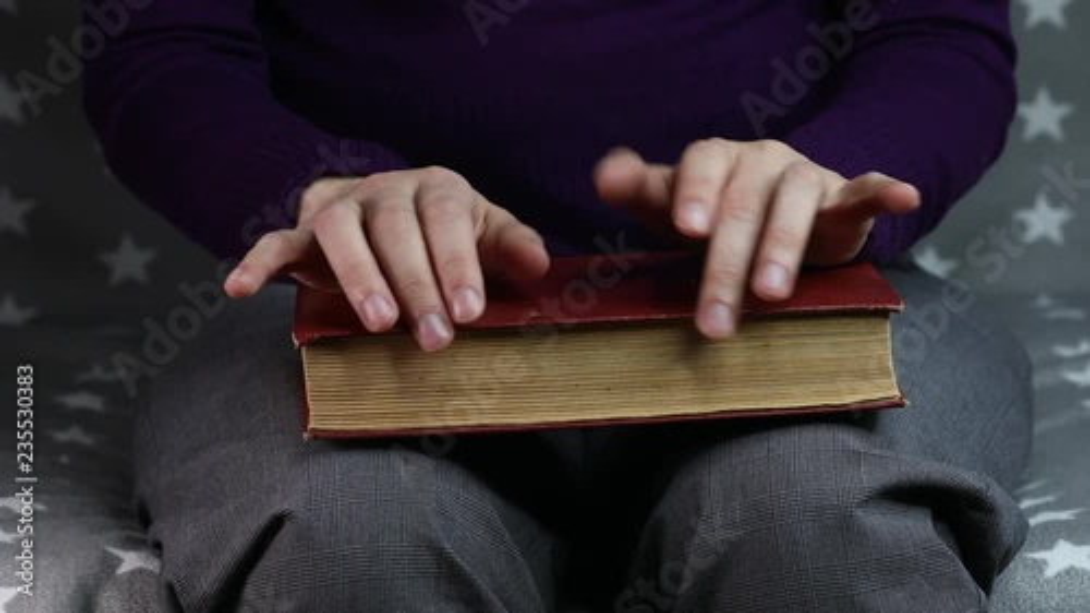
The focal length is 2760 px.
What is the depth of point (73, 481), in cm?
131.9
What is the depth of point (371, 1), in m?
1.325
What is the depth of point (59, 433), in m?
1.399
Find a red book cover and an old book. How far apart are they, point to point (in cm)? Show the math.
Red book cover: at (615, 304), depth ≈ 107.5 cm
Old book: at (604, 354), depth ≈ 107.0 cm
Gap across the image ≈ 2.0 cm
Depth gap = 107.5 - 107.0 = 0.5 cm
Distance = √(gap across the image² + depth gap²) = √(2.0² + 0.5²) = 2.1 cm
